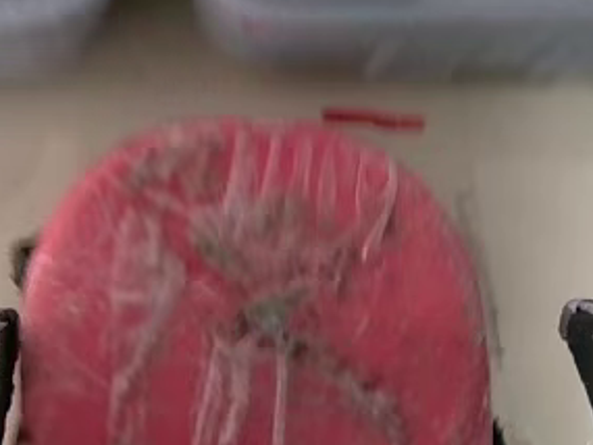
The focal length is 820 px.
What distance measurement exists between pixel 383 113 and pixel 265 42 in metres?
0.02

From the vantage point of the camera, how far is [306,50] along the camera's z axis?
0.386 ft

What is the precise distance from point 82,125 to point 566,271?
7.4 cm

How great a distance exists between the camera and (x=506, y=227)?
12.4 cm

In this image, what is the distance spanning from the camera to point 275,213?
0.332 feet

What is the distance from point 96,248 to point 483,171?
6.1cm

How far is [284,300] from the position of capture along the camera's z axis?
0.322 feet

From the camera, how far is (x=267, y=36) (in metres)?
0.11

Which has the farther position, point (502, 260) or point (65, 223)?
point (502, 260)

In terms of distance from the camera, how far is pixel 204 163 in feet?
0.33

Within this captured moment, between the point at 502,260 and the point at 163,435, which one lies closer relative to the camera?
the point at 163,435

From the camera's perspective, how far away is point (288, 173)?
0.338ft

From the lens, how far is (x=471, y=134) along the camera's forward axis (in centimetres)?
12.8

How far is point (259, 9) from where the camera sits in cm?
11.0

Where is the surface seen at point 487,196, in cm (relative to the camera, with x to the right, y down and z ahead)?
(2.8, -0.4, 12.5)

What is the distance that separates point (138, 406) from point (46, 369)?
0.01 m

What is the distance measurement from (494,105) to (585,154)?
0.02 metres

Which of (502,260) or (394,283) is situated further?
(502,260)

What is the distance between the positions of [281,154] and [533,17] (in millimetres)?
43

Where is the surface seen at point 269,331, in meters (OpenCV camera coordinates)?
(-0.003, 0.013, 0.096)

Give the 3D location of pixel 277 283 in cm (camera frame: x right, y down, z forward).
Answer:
(-0.2, 0.7, 9.9)
